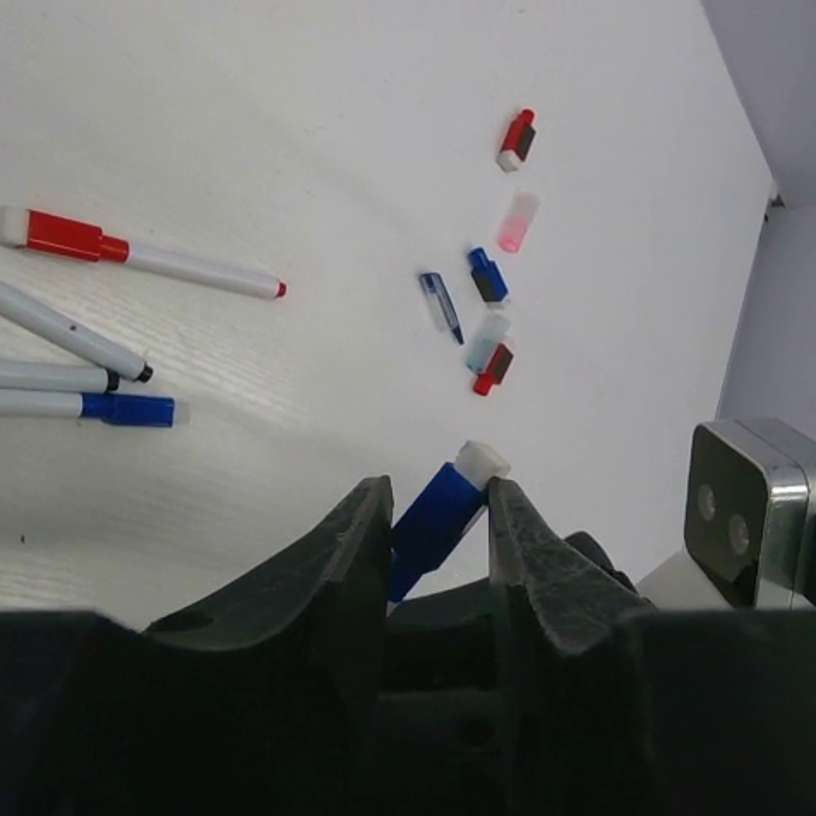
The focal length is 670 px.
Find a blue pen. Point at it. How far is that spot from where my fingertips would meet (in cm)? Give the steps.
Where the fingertips would meet: pixel (439, 494), depth ≈ 14.9 cm
Blue pen: pixel (432, 283), depth ≈ 37.6 cm
Ahead = object depth - fingertip depth = 37.6 - 14.9 = 22.7 cm
Right of the fingertips ≈ -1.3 cm
Down from the fingertips ≈ -9.3 cm
Distance = √(ahead² + right² + down²) = √(22.7² + (-1.3)² + (-9.3)²) = 24.6 cm
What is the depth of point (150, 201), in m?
0.258
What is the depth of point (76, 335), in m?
0.237
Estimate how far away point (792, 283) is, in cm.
79.4
